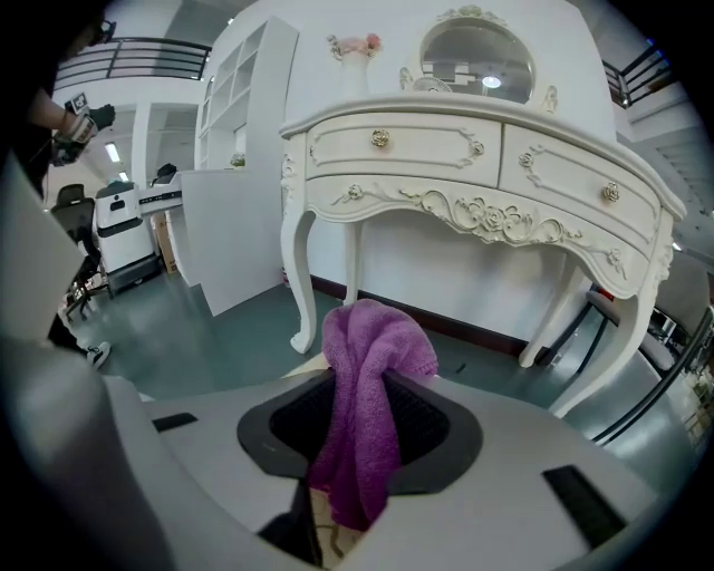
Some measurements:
Q1. What's the z-distance of the white dressing table near <479, 167> from the camera? Use a full sentence.
A1. The distance from the camera to the white dressing table near <479, 167> is 20.5 centimeters.

Q2. depth of the spot at <415, 416>
Use a full sentence.
A2. The depth of the spot at <415, 416> is 7.4 centimeters.

Q3. distance camera the spot at <453, 359>
Use a full sentence.
A3. The estimated depth of the spot at <453, 359> from the camera is 66.1 centimeters.

